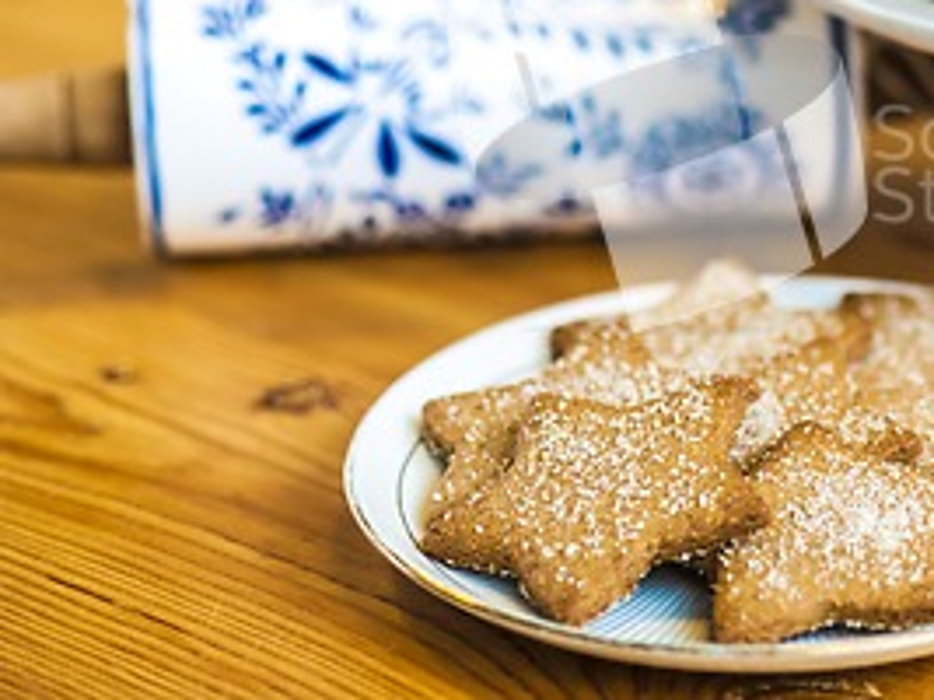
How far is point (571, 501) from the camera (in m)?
0.94
